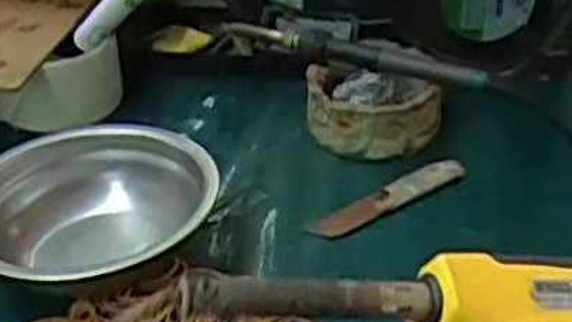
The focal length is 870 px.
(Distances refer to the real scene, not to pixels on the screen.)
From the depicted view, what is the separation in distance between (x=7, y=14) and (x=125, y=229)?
0.669ft

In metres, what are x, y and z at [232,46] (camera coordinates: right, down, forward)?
(-0.039, -0.084, 0.640)

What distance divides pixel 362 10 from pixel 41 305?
1.232ft

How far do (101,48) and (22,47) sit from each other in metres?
0.05

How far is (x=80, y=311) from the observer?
1.382ft

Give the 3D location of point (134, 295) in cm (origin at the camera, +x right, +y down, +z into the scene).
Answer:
(-7.5, 6.6, 43.0)

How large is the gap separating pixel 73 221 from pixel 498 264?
258 millimetres

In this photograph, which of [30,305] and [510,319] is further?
[30,305]

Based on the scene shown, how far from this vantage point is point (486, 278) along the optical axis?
0.30m

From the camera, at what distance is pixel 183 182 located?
47.8cm

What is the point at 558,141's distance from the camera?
20.80 inches

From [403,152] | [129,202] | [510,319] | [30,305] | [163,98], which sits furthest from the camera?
[163,98]

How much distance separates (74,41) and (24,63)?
0.06 m

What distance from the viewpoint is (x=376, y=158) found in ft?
1.78

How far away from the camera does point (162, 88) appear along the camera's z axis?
0.61 meters

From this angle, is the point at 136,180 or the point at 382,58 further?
the point at 382,58

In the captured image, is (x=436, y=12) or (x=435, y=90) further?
(x=436, y=12)

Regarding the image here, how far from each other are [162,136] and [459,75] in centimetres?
18.5

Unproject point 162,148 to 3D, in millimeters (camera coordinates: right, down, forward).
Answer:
(-68, -7, 485)

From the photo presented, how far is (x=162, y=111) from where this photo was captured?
1.939ft

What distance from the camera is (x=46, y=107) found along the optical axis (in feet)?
1.85

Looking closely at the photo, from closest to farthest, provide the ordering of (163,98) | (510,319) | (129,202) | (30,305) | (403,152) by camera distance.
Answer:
(510,319) → (30,305) → (129,202) → (403,152) → (163,98)

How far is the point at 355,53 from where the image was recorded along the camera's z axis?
22.42 inches
